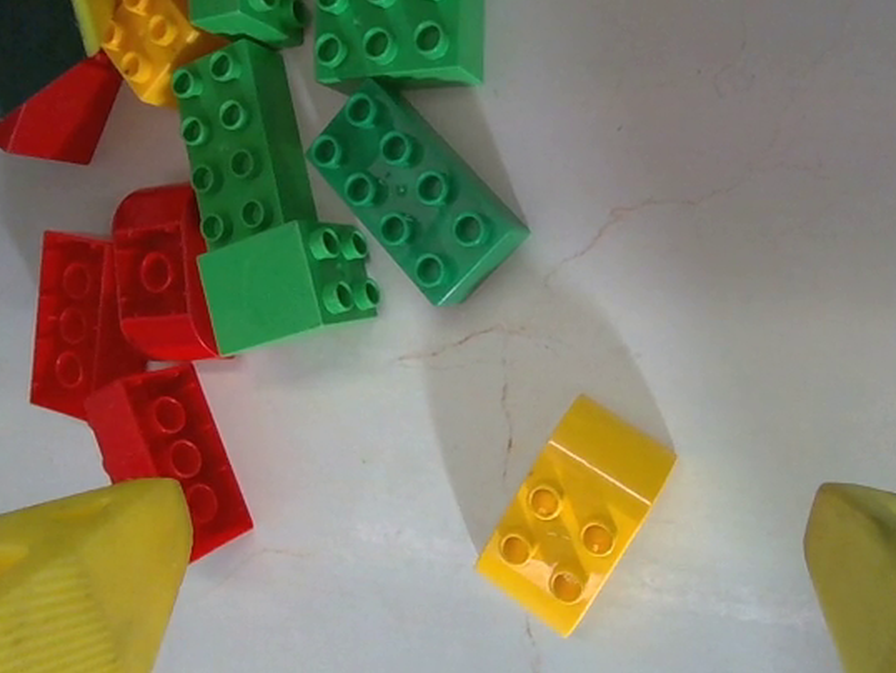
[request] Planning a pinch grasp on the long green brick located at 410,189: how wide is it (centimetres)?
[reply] 3.3cm.
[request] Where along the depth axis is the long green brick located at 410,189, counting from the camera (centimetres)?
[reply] 18.5cm.
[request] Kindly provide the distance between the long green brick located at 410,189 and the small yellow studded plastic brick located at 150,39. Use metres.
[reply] 0.106m.
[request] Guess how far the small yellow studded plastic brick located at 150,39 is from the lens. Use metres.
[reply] 0.212m.
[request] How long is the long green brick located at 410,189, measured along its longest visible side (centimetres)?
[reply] 6.4cm.
